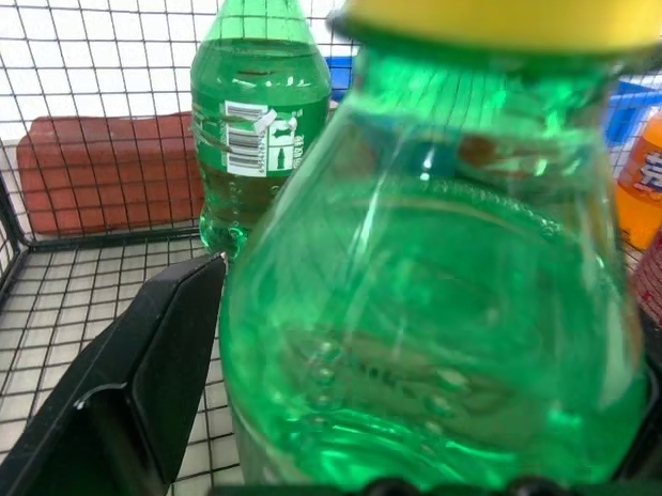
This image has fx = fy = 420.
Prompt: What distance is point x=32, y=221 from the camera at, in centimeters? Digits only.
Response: 24.6

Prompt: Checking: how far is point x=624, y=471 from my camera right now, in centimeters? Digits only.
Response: 6.4

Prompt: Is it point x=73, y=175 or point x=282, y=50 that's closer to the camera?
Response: point x=282, y=50

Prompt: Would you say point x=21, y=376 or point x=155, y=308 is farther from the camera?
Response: point x=21, y=376

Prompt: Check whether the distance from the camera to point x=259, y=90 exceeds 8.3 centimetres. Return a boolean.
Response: True

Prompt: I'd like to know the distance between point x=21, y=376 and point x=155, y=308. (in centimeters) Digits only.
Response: 15.7

